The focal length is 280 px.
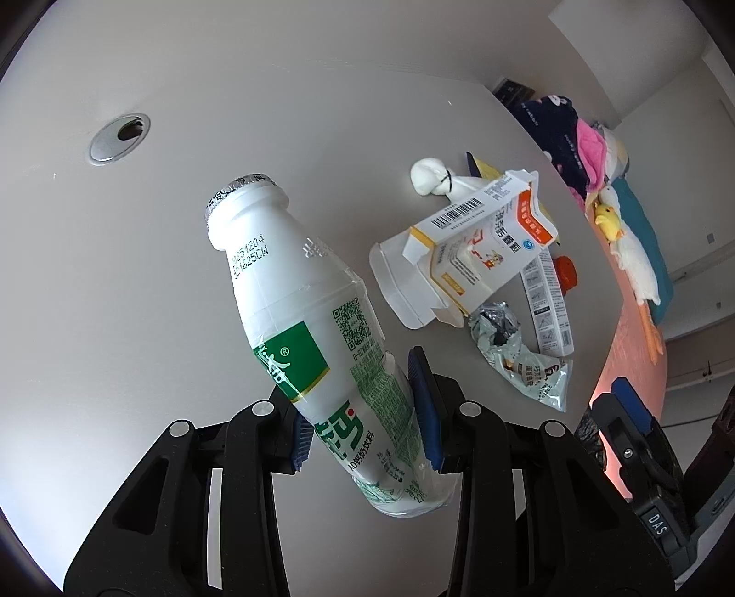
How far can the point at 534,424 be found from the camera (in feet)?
0.66

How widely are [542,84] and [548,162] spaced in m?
0.32

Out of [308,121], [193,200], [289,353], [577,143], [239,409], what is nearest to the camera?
[289,353]

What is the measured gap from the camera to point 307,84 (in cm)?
22.7

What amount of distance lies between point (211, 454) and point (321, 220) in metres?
0.15

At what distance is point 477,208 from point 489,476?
5.87 inches

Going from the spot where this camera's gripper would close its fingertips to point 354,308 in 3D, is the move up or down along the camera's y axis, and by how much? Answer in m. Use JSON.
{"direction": "up", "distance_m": 0.030}

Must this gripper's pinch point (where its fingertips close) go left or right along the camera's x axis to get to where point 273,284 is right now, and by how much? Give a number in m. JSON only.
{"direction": "left", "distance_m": 0.025}

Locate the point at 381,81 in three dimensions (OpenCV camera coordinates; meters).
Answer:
(0.015, -0.255, 0.274)

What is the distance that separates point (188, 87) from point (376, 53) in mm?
222

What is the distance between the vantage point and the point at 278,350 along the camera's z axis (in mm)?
68

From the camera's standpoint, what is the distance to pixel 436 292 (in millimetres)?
165

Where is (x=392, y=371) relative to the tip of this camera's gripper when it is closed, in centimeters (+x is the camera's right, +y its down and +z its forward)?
(0.8, -0.8, -3.7)

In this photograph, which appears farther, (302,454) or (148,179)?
(148,179)

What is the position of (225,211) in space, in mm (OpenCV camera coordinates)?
(-45, -25, 79)

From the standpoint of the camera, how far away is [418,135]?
25.7 cm

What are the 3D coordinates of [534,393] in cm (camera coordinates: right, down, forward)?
(13.7, 8.4, 19.4)

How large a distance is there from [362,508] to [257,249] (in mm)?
156

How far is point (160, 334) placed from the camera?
12.4 centimetres

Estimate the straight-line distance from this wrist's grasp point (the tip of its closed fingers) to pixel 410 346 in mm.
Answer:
56

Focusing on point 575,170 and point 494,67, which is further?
point 575,170

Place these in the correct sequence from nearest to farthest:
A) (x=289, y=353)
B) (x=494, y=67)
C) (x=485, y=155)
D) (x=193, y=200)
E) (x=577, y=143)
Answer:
1. (x=289, y=353)
2. (x=193, y=200)
3. (x=485, y=155)
4. (x=494, y=67)
5. (x=577, y=143)

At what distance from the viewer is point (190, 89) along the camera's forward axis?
0.572 ft

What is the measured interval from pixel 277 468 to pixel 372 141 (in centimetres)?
24.9

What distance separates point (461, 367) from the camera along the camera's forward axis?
190 millimetres

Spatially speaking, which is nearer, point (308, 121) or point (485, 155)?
point (308, 121)

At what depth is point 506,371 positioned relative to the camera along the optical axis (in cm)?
19.1
